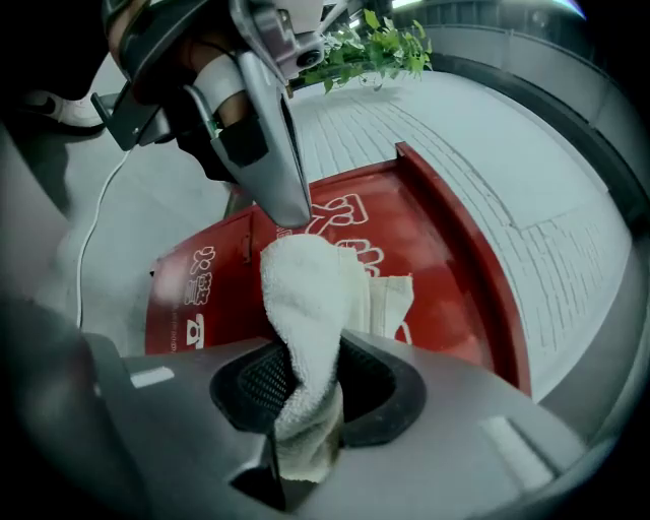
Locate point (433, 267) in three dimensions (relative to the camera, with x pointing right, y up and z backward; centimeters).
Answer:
(9.6, -1.1, -11.6)

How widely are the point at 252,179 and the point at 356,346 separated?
0.104m

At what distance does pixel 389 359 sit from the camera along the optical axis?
5.7cm

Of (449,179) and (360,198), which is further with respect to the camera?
(449,179)

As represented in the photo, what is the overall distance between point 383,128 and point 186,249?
0.909 m

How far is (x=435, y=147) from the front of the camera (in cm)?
46.4

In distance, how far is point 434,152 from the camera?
0.455 m

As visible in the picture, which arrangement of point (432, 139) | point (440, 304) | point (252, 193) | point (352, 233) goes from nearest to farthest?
point (252, 193), point (440, 304), point (352, 233), point (432, 139)

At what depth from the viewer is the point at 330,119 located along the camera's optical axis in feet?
2.574

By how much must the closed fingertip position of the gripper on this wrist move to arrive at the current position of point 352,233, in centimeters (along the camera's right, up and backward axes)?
(3.7, 7.5, -4.2)

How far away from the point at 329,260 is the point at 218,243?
188 millimetres

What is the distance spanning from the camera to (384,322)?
0.108 m

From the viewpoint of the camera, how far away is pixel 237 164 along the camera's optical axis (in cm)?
6.1

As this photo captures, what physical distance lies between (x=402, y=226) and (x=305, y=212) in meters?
0.099

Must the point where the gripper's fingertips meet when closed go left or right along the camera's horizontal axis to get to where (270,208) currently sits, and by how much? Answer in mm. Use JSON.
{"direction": "left", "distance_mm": 25}

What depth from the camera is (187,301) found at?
6.86 inches

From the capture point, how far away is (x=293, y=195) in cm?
8.4

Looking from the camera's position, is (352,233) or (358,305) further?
(352,233)

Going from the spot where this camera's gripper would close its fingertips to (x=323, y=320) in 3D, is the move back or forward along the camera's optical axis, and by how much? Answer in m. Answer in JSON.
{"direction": "back", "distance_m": 0.019}

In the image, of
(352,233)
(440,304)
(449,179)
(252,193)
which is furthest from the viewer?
(449,179)

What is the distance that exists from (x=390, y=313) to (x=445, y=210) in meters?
0.114

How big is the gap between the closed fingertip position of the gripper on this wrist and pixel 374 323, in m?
0.047

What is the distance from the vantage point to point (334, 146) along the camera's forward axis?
2.043 ft

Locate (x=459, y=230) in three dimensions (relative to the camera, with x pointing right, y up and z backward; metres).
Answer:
(0.127, 0.023, -0.113)

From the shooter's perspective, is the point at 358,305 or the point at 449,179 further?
the point at 449,179

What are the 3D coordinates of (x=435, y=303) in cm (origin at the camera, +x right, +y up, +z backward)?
(9.1, -3.9, -10.4)

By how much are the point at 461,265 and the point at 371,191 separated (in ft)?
0.404
